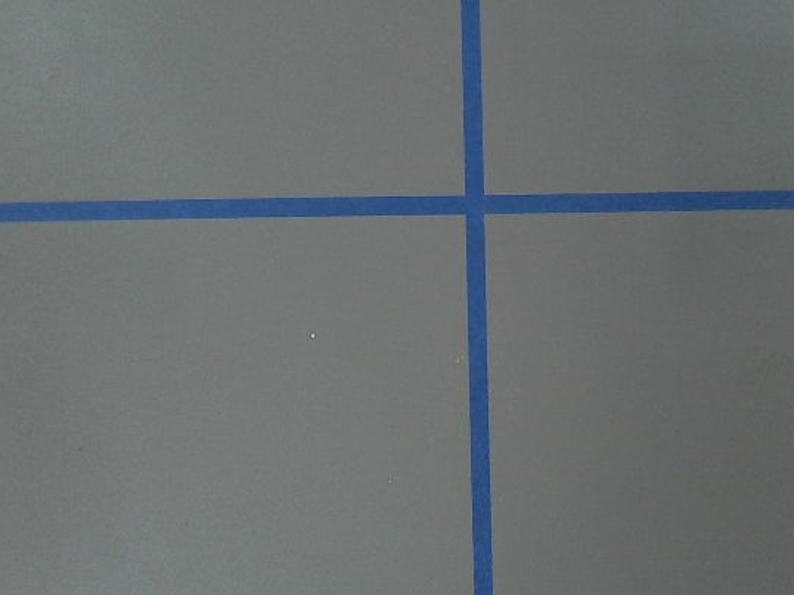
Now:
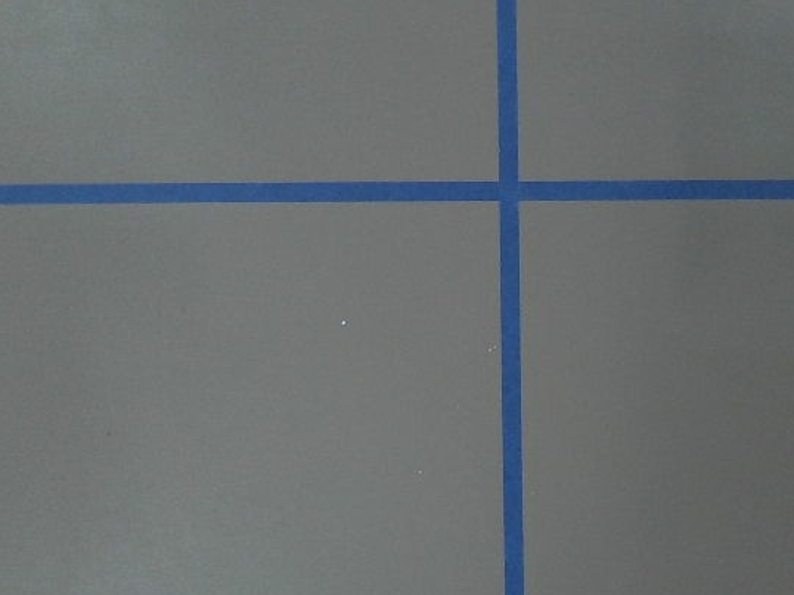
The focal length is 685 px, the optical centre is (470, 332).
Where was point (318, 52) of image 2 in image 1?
[286, 70]
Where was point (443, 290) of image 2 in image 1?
[411, 302]
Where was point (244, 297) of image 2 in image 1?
[215, 311]
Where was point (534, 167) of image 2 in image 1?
[500, 181]
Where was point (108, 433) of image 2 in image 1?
[83, 446]
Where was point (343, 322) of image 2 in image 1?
[313, 334]
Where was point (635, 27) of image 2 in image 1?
[595, 44]
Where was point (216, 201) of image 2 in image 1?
[187, 217]
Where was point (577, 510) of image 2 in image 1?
[545, 516]
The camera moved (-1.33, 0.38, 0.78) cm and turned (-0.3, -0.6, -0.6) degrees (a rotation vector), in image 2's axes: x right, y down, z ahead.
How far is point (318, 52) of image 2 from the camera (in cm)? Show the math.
Match in image 1: (286, 70)
Lens distortion: small
With the camera's turn undone = (286, 70) rotated by (0.3, 0.6, 0.6) degrees = (296, 65)
Disparity in x = 296 − 318 = -22 px
Pixels from centre = 296 − 470 = -174 px
Depth = (focal length × move right − pixels from centre × move ahead) / disparity = (685 × (-1.33) − (-174) × 0.78) / (-22) = (-911.05 − (-135.72)) / (-22) = -775.33 / (-22) = 35.2 cm
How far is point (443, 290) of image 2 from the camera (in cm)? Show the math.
Match in image 1: (411, 302)
Lens distortion: small
With the camera's turn undone = (411, 302) rotated by (0.3, 0.6, 0.6) degrees = (419, 298)
Disparity in x = 419 − 443 = -24 px
Pixels from centre = 419 − 470 = -51 px
Depth = (focal length × move right − pixels from centre × move ahead) / disparity = (685 × (-1.33) − (-51) × 0.78) / (-24) = (-911.05 − (-39.78)) / (-24) = -871.27 / (-24) = 36.3 cm
